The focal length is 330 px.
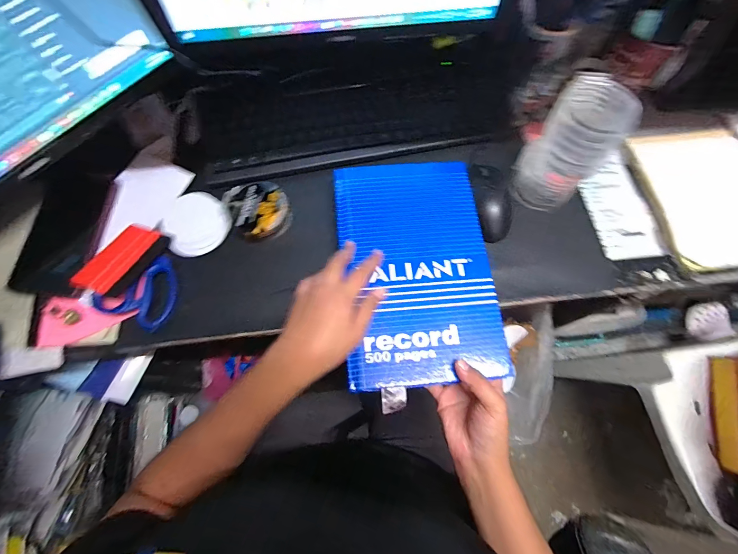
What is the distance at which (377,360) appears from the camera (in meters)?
0.361

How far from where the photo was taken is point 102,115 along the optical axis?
0.417 meters

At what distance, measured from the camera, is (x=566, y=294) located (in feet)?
1.423

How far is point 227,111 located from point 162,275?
235 millimetres

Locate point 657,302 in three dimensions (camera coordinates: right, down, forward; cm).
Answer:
(81.3, 7.1, 94.1)

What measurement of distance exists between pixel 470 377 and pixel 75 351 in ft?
1.549

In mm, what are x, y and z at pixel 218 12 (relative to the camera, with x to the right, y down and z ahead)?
(-189, -331, 418)

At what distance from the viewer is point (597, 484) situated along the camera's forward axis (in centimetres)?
96.8

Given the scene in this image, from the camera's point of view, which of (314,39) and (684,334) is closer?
(314,39)

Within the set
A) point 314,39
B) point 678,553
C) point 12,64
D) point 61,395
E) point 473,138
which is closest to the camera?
point 12,64

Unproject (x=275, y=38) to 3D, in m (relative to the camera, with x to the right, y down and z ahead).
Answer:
(-0.124, -0.317, 0.444)

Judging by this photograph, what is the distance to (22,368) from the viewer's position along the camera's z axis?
40.4 cm

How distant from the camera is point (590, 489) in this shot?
95.5 centimetres

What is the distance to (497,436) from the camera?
33.4cm

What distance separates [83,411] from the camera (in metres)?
0.551

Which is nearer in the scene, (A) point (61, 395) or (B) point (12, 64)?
(B) point (12, 64)

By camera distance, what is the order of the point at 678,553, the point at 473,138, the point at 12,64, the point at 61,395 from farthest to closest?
the point at 678,553 > the point at 61,395 > the point at 473,138 > the point at 12,64

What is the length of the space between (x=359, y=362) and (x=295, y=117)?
0.350m

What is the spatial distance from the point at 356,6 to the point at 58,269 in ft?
1.920

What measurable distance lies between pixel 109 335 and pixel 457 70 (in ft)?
2.010

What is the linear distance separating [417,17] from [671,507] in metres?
1.323

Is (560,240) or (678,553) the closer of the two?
(560,240)

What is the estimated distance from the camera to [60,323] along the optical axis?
41.0cm
